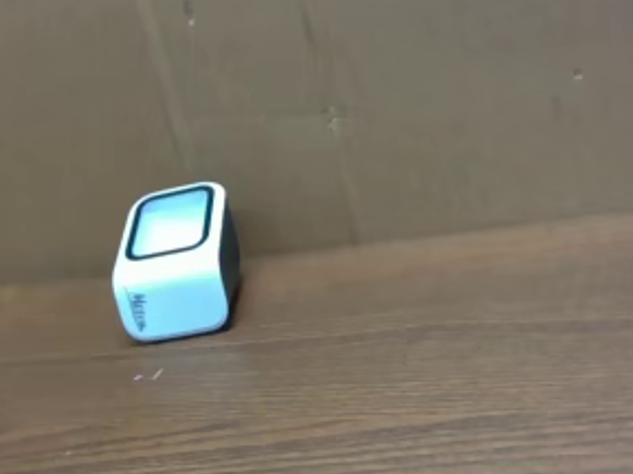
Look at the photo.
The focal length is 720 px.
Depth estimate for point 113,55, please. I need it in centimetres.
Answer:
The depth is 63.8 centimetres.
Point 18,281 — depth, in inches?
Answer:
Looks like 30.6 inches.
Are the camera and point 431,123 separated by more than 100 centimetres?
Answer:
Nope
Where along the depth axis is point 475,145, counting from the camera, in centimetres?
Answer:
I'd estimate 59.6 centimetres.
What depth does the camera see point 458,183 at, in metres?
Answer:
Around 0.613 metres.
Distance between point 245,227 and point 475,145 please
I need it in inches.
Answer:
Roughly 8.8 inches.
